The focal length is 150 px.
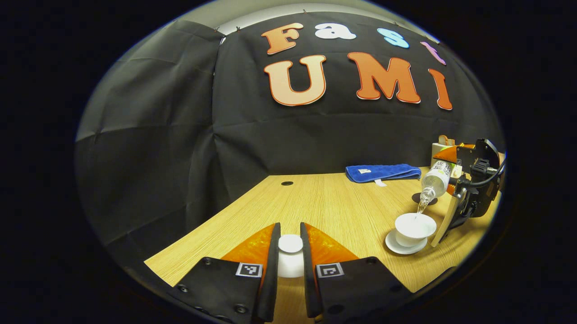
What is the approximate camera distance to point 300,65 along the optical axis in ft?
1.793

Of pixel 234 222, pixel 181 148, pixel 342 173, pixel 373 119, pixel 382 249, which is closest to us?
pixel 382 249

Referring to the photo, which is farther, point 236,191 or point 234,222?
point 236,191

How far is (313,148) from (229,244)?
1.868ft

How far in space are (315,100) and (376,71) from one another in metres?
0.367

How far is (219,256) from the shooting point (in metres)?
0.195

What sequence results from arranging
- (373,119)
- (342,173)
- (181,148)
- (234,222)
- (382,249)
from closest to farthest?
1. (382,249)
2. (234,222)
3. (181,148)
4. (373,119)
5. (342,173)

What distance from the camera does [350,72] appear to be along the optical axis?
50.0 centimetres

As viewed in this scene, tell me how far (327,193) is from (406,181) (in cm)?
36.6

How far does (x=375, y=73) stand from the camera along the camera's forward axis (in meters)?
0.453

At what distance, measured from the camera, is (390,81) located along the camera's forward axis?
44.2 cm

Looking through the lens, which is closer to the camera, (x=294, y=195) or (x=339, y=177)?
(x=294, y=195)

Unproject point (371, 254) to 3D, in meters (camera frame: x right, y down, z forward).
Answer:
(0.146, 0.182, 0.177)

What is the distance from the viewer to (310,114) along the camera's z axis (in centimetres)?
62.2

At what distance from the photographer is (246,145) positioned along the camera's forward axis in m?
0.694

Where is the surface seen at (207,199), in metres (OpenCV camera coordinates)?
(-0.390, 0.186, 0.588)

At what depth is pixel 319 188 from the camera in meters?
0.552

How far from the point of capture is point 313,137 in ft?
2.158

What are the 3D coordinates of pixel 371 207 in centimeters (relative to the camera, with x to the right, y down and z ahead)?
(23.3, 14.0, 34.9)

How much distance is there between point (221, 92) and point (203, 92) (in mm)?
103

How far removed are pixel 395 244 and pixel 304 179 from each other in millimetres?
530

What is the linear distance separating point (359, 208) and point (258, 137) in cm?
55.9

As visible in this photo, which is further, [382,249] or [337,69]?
[337,69]
